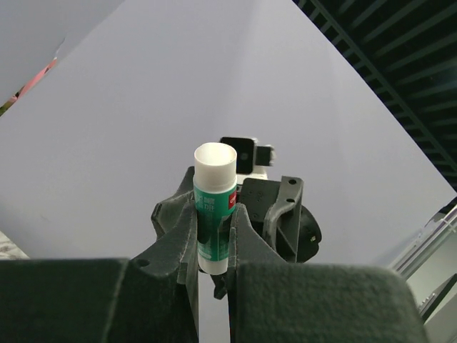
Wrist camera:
What does the glue stick measure across? Roughly is fine. Use a full sentence. -> For the glue stick, the width is 17 mm.
